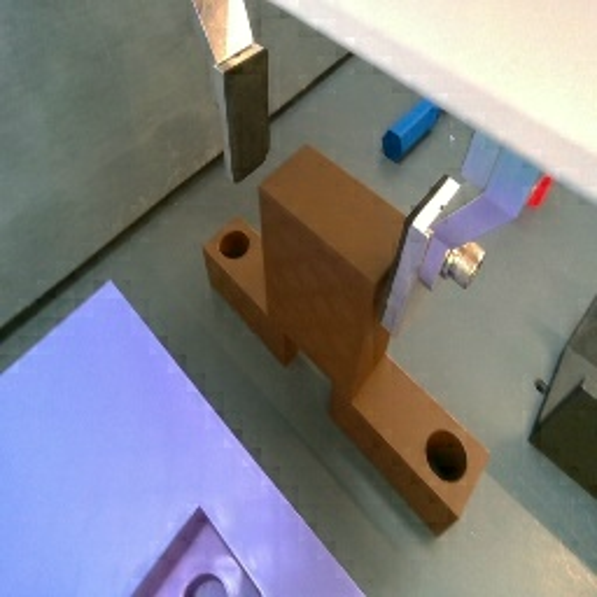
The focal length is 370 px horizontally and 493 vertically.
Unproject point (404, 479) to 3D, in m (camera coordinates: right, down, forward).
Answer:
(0.055, 0.066, 0.178)

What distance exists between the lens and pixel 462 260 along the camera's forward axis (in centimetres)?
11.5

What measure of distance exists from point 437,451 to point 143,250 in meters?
0.222

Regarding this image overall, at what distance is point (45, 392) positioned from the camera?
158mm

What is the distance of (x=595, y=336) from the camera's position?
0.713ft

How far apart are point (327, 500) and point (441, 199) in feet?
0.429

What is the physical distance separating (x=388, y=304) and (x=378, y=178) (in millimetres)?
197

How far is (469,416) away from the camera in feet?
0.692

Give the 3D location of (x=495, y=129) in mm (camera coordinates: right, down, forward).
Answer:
(36, -23, 64)

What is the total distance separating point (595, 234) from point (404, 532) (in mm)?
239

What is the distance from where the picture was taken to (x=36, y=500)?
137 mm

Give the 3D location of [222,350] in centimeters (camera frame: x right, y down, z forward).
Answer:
(-4.4, 2.4, 23.2)

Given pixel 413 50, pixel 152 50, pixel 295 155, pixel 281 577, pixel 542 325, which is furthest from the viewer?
pixel 152 50

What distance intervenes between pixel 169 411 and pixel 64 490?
0.142ft

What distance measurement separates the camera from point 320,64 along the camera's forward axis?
0.382 meters

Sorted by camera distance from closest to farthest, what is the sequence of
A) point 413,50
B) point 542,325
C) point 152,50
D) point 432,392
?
1. point 413,50
2. point 432,392
3. point 542,325
4. point 152,50

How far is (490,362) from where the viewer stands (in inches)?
8.95

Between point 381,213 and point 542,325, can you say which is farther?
point 542,325

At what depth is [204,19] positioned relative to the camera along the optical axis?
13.7cm

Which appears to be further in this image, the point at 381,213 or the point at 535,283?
the point at 535,283

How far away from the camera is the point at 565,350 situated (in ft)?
0.730

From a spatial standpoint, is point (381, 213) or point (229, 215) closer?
point (381, 213)

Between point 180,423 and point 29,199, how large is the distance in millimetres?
176
